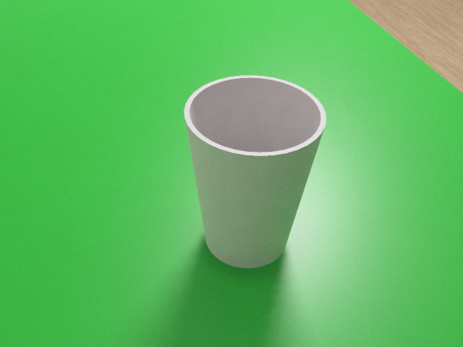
The real-world distance between the cup at (251, 182) and the spot at pixel (351, 123) is approximately 224 millimeters.
Along the camera's viewing axis, the spot at pixel (345, 322) is 329 millimeters out.
Ranking the spot at pixel (137, 229) and the spot at pixel (310, 134) by depth, the farther comes out as the spot at pixel (137, 229).
As for the spot at pixel (351, 123) and the cup at (251, 182), the farther away is the spot at pixel (351, 123).
